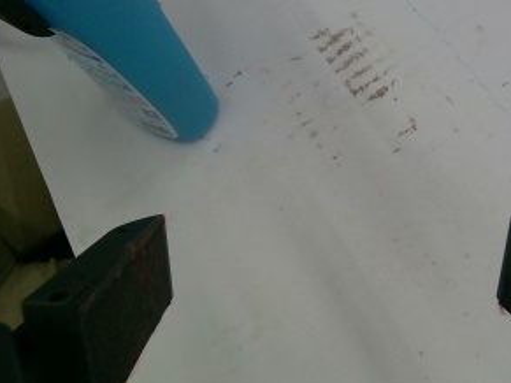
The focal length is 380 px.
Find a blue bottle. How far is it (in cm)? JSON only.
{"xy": [116, 37], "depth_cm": 16.3}
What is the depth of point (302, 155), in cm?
23.9
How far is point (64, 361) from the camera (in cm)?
6.1
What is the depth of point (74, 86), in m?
0.273
